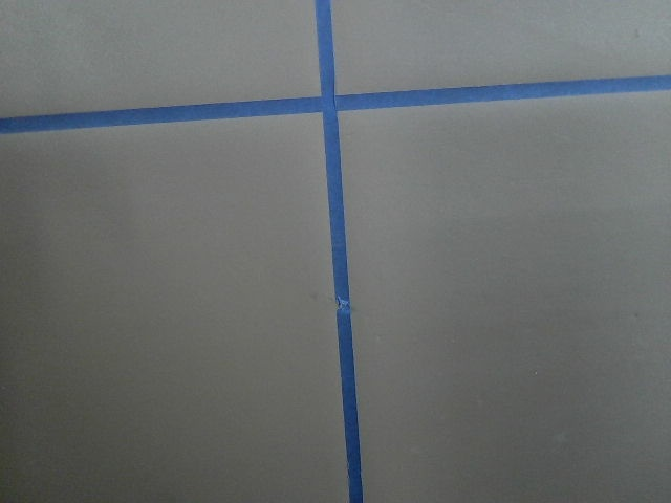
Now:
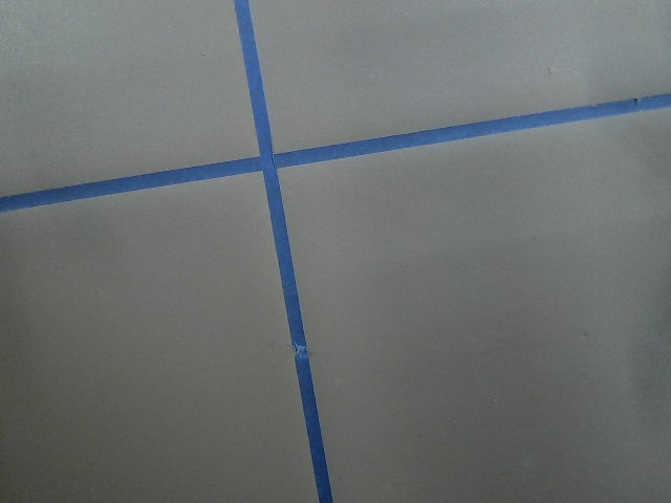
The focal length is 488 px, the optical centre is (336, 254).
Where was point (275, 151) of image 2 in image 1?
[337, 92]
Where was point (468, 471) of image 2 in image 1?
[499, 441]
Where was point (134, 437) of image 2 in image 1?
[166, 377]
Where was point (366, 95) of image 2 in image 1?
[440, 41]
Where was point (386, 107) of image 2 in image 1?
[459, 56]
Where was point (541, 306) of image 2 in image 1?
[595, 282]
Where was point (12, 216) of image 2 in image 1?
[54, 136]
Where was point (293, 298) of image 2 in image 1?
[340, 250]
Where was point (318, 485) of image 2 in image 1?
[347, 441]
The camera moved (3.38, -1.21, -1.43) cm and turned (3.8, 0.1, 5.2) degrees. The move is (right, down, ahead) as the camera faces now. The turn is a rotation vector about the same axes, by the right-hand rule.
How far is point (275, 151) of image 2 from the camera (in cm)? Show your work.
In image 1: (337, 92)
Lens distortion: small
Corrected for the turn = (337, 92) rotated by (-3.8, -0.1, -5.2) degrees = (323, 128)
Disparity in x = 323 - 275 = 48 px
Pixels from centre = 323 - 336 = -13 px
Depth = (focal length * move right - pixels from centre * move ahead) / disparity = (488 * 3.38 - (-13) * (-1.43)) / 48 = (1649.44 - 18.59) / 48 = 1630.85 / 48 = 34.0 cm
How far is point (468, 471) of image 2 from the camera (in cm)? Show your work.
In image 1: (499, 441)
Lens distortion: small
Corrected for the turn = (499, 441) rotated by (-3.8, -0.1, -5.2) degrees = (521, 463)
Disparity in x = 521 - 468 = 53 px
Pixels from centre = 521 - 336 = 185 px
Depth = (focal length * move right - pixels from centre * move ahead) / disparity = (488 * 3.38 - 185 * (-1.43)) / 53 = (1649.44 - (-264.55)) / 53 = 1913.99 / 53 = 36.1 cm
